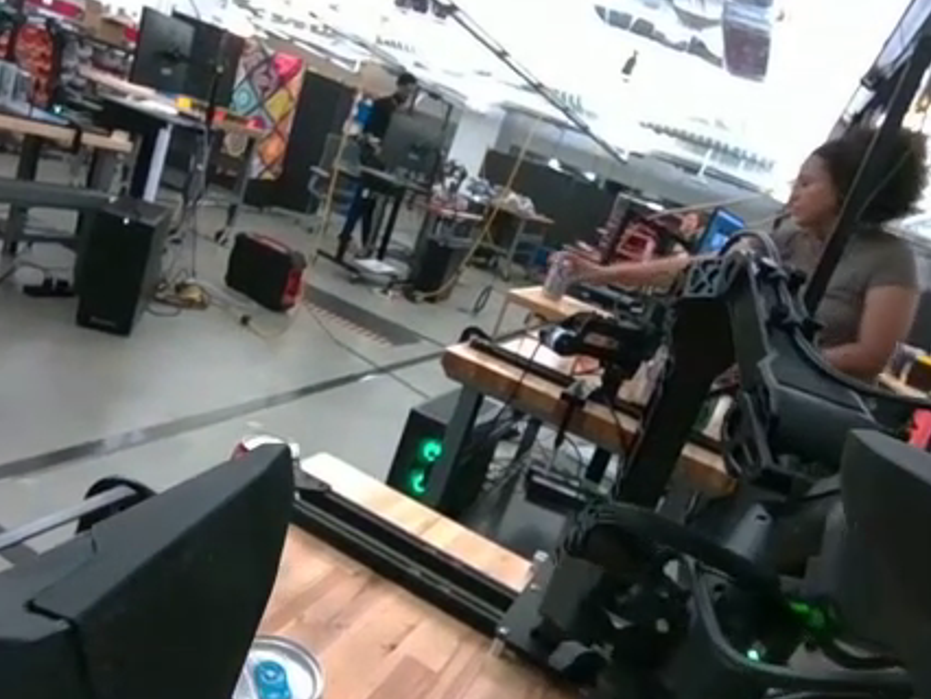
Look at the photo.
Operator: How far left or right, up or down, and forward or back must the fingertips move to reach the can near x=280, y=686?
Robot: Left: 0.105 m, down: 0.207 m, forward: 0.162 m.
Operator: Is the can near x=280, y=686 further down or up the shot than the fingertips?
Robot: Down.
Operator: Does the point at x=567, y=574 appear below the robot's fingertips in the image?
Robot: Yes.
